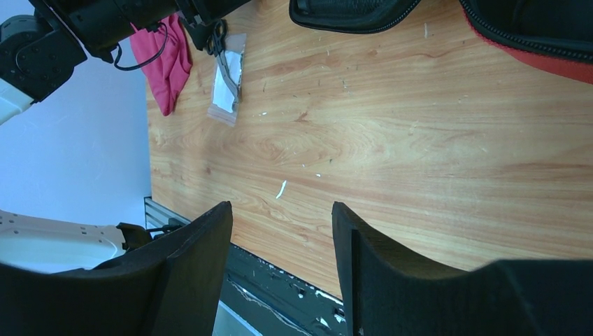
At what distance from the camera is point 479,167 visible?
0.222 m

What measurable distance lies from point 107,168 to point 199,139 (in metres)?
0.380

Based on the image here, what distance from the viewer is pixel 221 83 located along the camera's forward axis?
48.1 centimetres

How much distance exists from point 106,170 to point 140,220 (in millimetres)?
170

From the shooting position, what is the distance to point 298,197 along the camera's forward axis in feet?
1.228

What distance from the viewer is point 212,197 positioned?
549 mm

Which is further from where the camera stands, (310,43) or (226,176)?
(226,176)

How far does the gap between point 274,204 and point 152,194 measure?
59.2 centimetres

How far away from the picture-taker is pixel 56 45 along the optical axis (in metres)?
0.299

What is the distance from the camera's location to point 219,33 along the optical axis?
1.574 feet

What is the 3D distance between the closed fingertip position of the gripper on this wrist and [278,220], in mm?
266

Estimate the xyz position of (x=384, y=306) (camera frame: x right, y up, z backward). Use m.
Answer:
(0.019, -0.029, -0.063)

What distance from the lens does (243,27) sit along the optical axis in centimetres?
43.2

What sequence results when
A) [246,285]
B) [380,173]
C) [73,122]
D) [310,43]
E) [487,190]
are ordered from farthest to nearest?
[73,122] > [246,285] > [310,43] > [380,173] > [487,190]

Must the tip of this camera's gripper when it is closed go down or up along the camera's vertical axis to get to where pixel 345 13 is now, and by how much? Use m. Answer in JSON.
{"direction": "up", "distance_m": 0.132}

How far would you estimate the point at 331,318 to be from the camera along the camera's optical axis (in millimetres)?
350

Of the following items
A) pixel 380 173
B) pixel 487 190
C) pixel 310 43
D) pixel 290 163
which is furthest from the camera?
pixel 290 163

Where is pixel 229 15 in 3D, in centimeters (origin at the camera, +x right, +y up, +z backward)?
(-9.8, 23.0, -45.7)

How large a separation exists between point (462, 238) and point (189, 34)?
1.699ft

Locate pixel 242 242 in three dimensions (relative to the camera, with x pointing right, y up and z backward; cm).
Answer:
(-8.3, -12.2, -48.3)

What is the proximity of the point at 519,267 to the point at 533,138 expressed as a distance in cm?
21.4

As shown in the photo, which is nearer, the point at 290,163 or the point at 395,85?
the point at 395,85

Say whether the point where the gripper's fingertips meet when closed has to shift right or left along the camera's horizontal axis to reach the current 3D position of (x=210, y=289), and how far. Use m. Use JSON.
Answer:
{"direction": "left", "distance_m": 0.024}

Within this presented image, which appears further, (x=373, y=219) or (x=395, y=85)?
(x=373, y=219)

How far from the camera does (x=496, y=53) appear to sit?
0.208 meters

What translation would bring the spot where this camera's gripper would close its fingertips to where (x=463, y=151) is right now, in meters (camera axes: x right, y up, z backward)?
(0.136, 0.031, -0.081)

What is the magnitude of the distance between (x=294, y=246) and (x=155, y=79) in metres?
0.490
